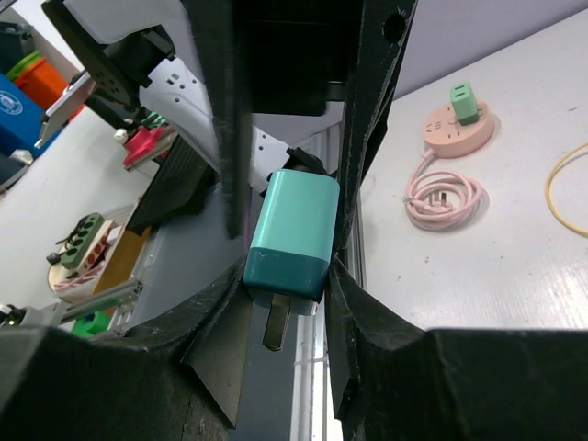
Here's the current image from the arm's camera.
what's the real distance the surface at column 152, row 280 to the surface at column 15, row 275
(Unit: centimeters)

approximately 108.7 cm

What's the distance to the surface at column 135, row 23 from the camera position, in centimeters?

approximately 33.3 cm

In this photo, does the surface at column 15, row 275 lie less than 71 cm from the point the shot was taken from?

no

